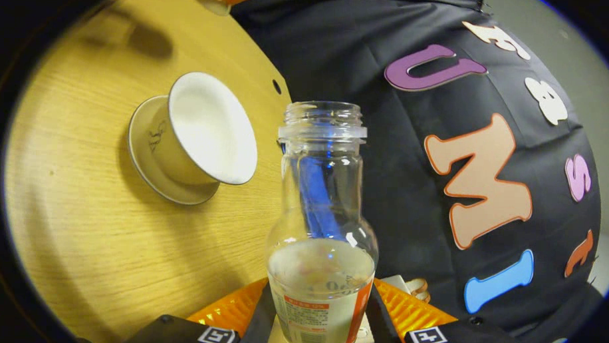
I want the one farther from the camera, the point at 295,60 or the point at 313,116.
[A] the point at 313,116
[B] the point at 295,60
B
depth of the point at 389,132
[A] 49.5 in
[B] 22.6 in
[C] 108.4 in
B
the depth at the point at 353,44?
[A] 26.5 in
[B] 8.4 in
[C] 14.9 in
A
Depth-wise, the point at 481,290 or the point at 350,200: which comes first?
[A] the point at 350,200
[B] the point at 481,290
A
What's the camera's distance to the point at 391,82?
[A] 11.3 in
[B] 23.2 in
[C] 5.5 in
B
dist the point at 313,116 to the point at 391,82?
[A] 126.7 in
[B] 74.0 in
[C] 25.3 in
[D] 43.2 in
C
